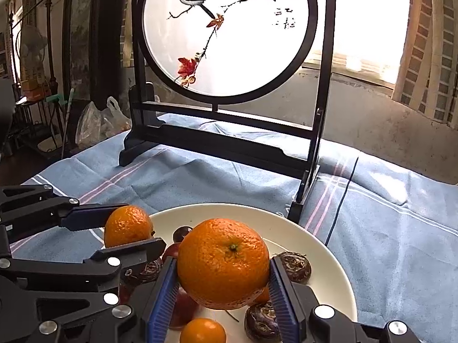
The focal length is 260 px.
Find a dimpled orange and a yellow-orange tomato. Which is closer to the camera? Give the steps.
Dimpled orange: at (223, 256), depth ≈ 10.6 cm
Yellow-orange tomato: at (202, 340), depth ≈ 16.9 cm
Comparison: 10.6 < 16.9
Closer: dimpled orange
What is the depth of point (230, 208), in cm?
30.6
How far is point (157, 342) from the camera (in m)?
0.074
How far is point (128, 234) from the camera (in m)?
0.160
